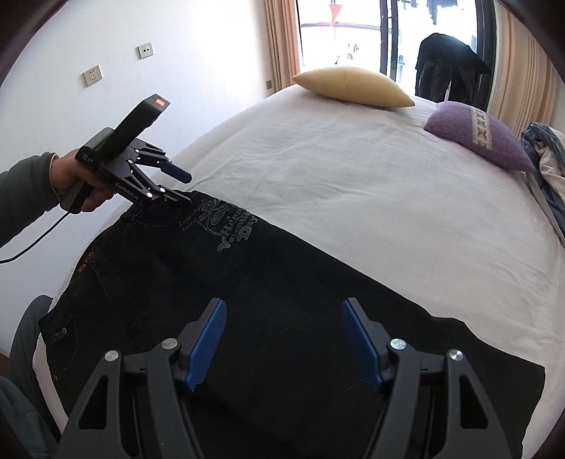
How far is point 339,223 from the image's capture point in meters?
0.292

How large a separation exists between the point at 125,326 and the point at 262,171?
1.061ft

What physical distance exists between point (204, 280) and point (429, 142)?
62.2 cm

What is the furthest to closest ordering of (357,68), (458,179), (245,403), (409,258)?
(357,68)
(458,179)
(409,258)
(245,403)

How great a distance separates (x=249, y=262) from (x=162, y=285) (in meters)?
0.104

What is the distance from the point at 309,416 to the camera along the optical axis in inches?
5.17

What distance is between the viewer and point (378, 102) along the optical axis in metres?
0.563

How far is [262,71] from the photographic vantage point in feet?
4.816

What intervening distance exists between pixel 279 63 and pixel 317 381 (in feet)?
7.314

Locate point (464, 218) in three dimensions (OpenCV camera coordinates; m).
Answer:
(0.328, -0.049, 0.283)

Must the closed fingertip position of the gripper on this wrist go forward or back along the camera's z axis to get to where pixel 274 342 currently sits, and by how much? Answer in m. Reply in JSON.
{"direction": "forward", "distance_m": 0.046}

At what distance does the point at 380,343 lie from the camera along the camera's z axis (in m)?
0.073

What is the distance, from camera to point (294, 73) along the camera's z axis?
5.161ft

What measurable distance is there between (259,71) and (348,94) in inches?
54.80

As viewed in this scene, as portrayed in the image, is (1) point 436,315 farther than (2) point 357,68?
No

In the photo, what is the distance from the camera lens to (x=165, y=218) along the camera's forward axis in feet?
0.891

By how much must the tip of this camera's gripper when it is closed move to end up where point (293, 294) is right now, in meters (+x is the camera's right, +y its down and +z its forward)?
(0.010, 0.012, 0.080)

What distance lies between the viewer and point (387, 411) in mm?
42

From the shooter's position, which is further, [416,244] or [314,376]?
[416,244]

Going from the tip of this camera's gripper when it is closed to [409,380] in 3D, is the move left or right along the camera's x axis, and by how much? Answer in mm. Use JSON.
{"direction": "right", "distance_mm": 40}

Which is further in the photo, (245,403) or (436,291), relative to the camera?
(436,291)

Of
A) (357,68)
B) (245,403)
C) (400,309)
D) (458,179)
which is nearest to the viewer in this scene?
(245,403)

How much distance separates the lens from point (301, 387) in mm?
150

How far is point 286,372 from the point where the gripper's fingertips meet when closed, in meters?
0.075

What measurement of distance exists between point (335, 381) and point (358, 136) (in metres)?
0.493

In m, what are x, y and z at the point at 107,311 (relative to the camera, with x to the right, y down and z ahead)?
(-0.221, 0.083, 0.197)

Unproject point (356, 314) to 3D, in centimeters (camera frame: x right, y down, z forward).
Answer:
(3.5, 3.3, 9.5)
